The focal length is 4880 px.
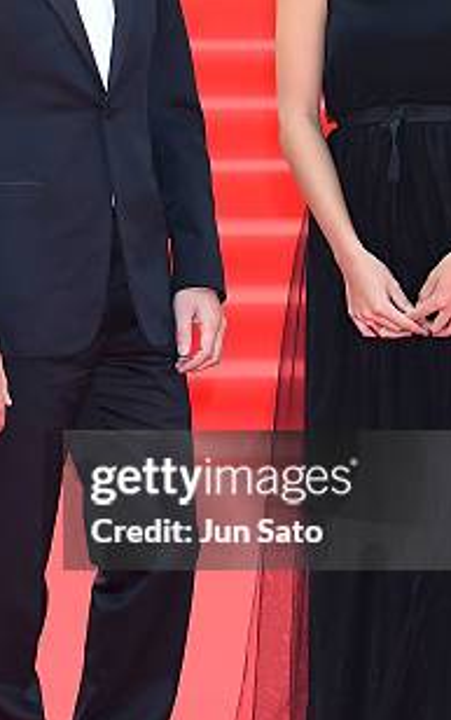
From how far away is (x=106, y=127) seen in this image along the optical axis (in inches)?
243

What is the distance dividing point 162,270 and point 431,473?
19.4 inches

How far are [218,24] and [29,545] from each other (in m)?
8.50

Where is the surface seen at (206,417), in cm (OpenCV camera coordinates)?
(-5, 14, 1209)

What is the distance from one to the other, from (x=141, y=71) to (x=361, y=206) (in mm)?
431

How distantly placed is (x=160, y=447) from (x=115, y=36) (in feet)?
1.75

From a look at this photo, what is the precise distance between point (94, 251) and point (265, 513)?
64cm

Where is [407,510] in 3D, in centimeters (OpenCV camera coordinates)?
(24, 20, 655)

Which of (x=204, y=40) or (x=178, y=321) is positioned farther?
(x=204, y=40)

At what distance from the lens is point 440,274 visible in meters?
6.39

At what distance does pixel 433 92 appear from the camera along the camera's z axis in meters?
6.48

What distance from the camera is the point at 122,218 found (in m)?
6.19

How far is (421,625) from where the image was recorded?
21.3 feet

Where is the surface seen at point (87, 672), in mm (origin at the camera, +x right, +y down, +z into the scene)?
(-181, 410, 6425)

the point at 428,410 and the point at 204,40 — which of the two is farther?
the point at 204,40

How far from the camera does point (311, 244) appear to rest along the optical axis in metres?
6.62

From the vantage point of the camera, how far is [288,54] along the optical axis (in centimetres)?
654

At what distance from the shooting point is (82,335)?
6.14 m

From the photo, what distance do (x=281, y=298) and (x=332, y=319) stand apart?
20.0 ft

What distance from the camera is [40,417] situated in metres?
6.15
